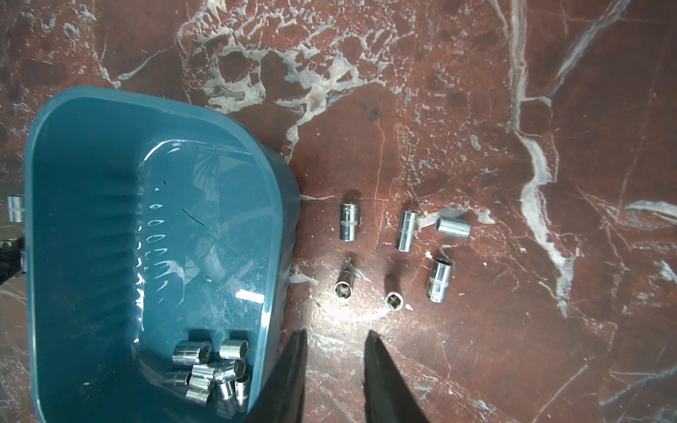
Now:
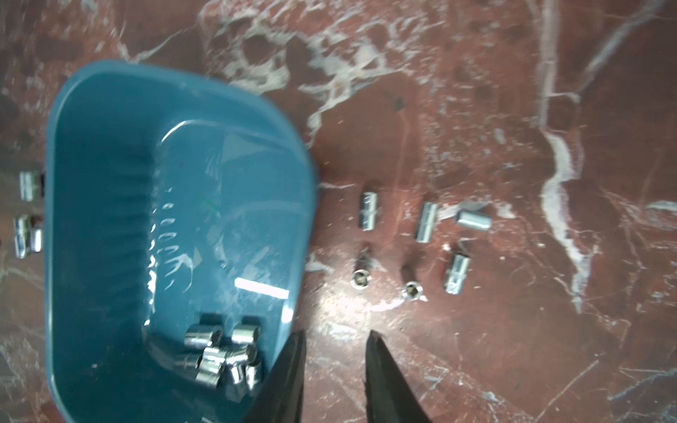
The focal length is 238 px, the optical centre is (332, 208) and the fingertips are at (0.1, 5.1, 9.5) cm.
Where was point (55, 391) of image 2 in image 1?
[41, 413]
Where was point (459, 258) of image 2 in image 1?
[442, 265]
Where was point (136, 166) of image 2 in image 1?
[119, 186]
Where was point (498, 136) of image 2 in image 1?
[474, 142]
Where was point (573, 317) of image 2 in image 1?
[560, 321]
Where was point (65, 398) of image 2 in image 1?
[53, 419]
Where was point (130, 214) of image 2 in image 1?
[116, 233]
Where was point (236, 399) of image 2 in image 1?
[227, 415]
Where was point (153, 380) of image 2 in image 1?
[144, 398]
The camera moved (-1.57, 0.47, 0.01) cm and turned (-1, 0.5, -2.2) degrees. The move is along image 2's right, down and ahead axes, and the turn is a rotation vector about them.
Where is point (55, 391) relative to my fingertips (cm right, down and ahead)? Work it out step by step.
Match in image 1: (41, 413)
Lens distortion: small
Corrected for the turn = (41, 413) rotated by (1, -0.5, 2.2) degrees = (32, 397)
Disparity in x = 32 - 55 = -23 px
Pixels from centre = 32 - 332 = -300 px
Depth = (focal length * move right - pixels from centre * move ahead) / disparity = (238 * (-1.57) - (-300) * 0.01) / (-23) = (-373.66 - (-3)) / (-23) = -370.66 / (-23) = 16.1 cm
Right of the camera ≈ -18.8 cm
Down from the camera ≈ 11.6 cm
Offset = (right, down, depth) - fingertips = (-18.8, 11.6, 16.1) - (0.1, 5.1, 9.5) = (-18.9, 6.5, 6.6) cm
Between the fingers? no
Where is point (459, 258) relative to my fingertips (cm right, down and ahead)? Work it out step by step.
Match in image 1: (442, 265)
Lens distortion: small
Corrected for the turn = (442, 265) rotated by (1, -0.5, 2.2) degrees = (437, 265)
Disparity in x = 437 - 459 = -22 px
Pixels from centre = 437 - 332 = 105 px
Depth = (focal length * move right - pixels from centre * move ahead) / disparity = (238 * (-1.57) - 105 * 0.01) / (-22) = (-373.66 - 1.05) / (-22) = -374.71 / (-22) = 17.0 cm
Right of the camera ≈ 9.1 cm
Down from the camera ≈ 3.4 cm
Offset = (right, down, depth) - fingertips = (9.1, 3.4, 17.0) - (0.1, 5.1, 9.5) = (9.0, -1.7, 7.5) cm
Between the fingers? no
